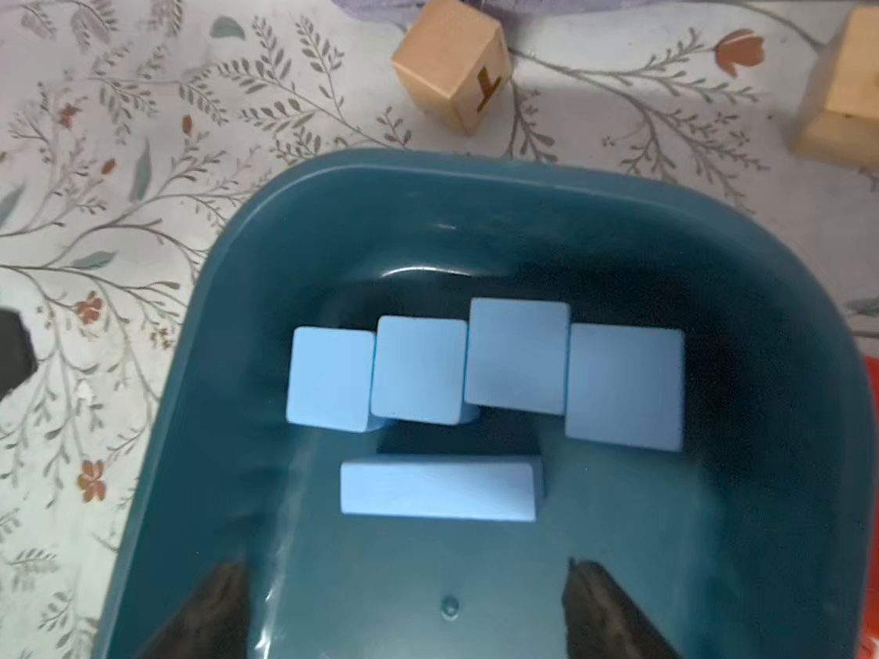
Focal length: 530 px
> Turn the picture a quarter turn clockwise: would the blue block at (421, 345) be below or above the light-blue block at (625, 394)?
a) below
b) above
b) above
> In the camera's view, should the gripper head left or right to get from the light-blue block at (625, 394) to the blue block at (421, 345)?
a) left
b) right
a) left
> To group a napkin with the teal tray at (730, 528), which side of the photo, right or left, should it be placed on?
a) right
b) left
a) right
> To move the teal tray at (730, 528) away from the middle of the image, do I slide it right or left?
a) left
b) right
b) right
